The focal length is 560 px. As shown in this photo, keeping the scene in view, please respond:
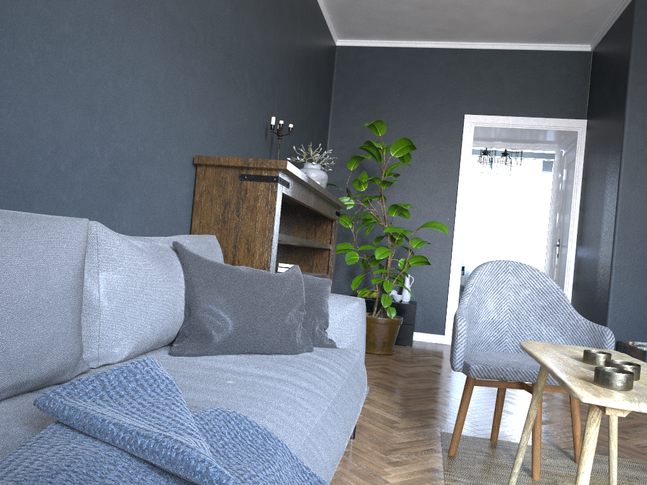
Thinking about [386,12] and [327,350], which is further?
[386,12]

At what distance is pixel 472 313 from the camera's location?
2382 millimetres

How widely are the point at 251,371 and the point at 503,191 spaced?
9.03m

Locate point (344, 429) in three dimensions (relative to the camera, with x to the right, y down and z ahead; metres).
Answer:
(0.05, 0.46, 1.44)

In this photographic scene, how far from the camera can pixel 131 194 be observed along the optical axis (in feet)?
7.04

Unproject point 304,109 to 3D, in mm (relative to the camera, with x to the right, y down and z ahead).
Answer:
(-163, -1198, 4727)

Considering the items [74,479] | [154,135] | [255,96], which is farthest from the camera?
[255,96]

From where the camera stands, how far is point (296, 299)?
1889mm

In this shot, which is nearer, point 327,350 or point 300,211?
point 327,350

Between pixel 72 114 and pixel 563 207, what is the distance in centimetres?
549

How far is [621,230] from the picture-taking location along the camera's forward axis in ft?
13.9

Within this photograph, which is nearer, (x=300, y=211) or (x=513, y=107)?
(x=300, y=211)

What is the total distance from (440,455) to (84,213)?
1.62m

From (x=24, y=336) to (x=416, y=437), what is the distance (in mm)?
1826

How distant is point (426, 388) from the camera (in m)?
3.46

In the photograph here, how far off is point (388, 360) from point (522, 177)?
665 cm

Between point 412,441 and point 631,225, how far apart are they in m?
2.85

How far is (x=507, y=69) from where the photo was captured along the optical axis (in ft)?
18.1

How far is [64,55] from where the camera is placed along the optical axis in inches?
66.7

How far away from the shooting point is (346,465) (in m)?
2.05

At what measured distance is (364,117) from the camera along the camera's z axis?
18.9ft

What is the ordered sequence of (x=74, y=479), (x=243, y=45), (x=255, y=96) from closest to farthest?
(x=74, y=479) → (x=243, y=45) → (x=255, y=96)

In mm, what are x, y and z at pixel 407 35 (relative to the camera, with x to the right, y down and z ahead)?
(834, -2134, 5537)
